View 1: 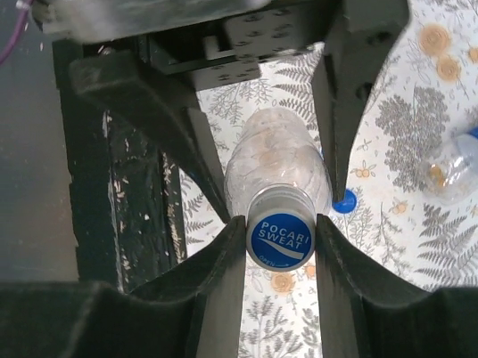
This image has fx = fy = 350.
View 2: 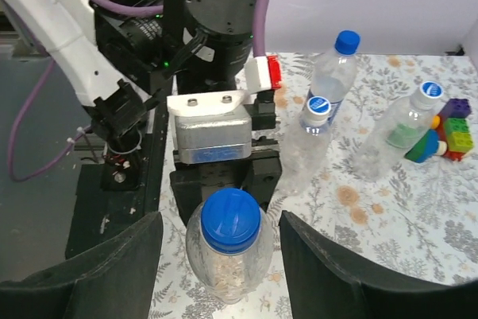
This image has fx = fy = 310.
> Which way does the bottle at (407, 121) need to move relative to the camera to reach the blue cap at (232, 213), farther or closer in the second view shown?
closer
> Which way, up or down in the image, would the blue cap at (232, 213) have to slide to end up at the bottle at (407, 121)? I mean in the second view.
up
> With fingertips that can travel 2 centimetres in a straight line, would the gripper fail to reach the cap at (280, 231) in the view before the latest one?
no
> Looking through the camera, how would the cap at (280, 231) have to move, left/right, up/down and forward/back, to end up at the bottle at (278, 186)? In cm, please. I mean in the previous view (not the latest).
left: 0.1 centimetres, up: 1.7 centimetres, forward: 2.1 centimetres
